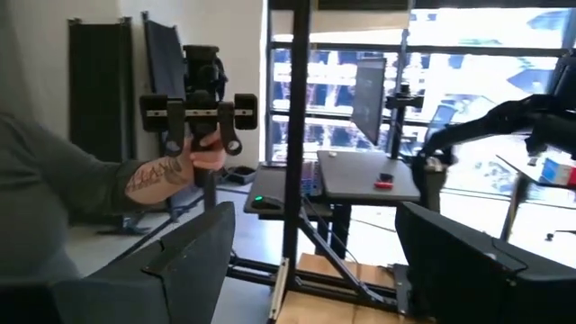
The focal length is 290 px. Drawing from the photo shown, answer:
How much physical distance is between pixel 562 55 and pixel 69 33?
4.907 meters

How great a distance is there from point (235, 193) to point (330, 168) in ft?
7.525

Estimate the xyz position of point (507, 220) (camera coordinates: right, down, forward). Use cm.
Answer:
(180.6, 49.2, 244.2)

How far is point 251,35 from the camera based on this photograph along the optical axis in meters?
3.539

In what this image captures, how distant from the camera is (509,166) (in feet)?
7.885

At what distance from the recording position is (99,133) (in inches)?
98.81

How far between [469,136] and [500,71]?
11.534ft

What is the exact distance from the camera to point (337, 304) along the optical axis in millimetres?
790

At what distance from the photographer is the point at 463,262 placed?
0.233 ft

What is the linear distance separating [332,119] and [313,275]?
3.187 m

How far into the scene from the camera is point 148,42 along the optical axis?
259.7 cm

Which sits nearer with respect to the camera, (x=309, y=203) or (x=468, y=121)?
(x=468, y=121)

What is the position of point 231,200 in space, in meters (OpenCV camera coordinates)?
(-0.707, 0.439, 3.335)

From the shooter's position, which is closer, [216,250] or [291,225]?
[216,250]

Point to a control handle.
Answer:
(200, 107)

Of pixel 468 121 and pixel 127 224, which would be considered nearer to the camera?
pixel 468 121

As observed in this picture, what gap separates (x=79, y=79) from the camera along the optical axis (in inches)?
99.26

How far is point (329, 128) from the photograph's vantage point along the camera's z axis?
3874 millimetres
